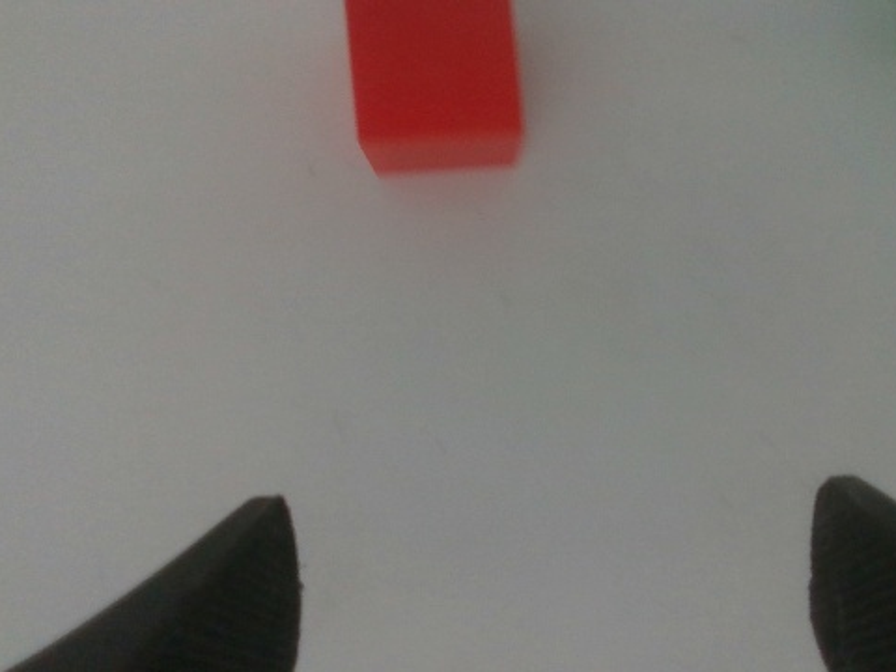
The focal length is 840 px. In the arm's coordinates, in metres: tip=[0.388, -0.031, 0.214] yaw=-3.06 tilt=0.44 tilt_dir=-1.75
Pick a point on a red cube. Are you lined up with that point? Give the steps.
Red cube: at (435, 86)
Where the gripper would land: (490, 454)
Gap right in the image ≈ -0.016 m
Gap up in the image ≈ 0.117 m
Image right, in the arm's axes = (cos(yaw), sin(yaw)) = (cos(-3.06), sin(-3.06)) = (-0.997, -0.082)
Image up, in the arm's axes = (-sin(yaw), cos(yaw)) = (0.082, -0.997)
Move = gap right × image right + gap up × image up = -0.016 × (-0.997, -0.082) + 0.117 × (0.082, -0.997) = (0.026, -0.115) m
Goal = tip + move = (0.388, -0.031) + (0.026, -0.115) = (0.414, -0.146) m
Length of the move = √(0.026² + (-0.115)²) = 0.118 m
Lined up (within 0.02 m)? 0.118 ≥ 0.02, so no
